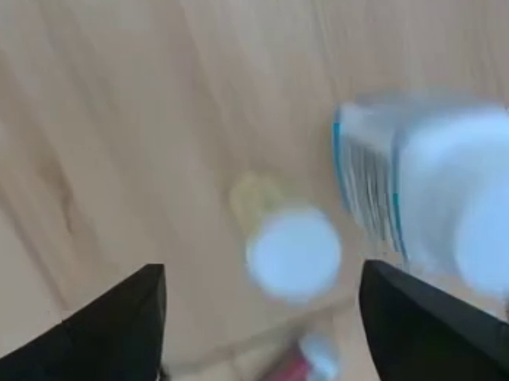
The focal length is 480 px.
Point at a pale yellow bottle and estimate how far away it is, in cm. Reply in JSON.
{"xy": [294, 243], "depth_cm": 13.5}
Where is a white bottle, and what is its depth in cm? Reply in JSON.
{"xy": [467, 197], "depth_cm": 11.5}
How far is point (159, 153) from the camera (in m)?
0.183
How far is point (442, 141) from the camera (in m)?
0.126
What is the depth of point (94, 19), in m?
0.162
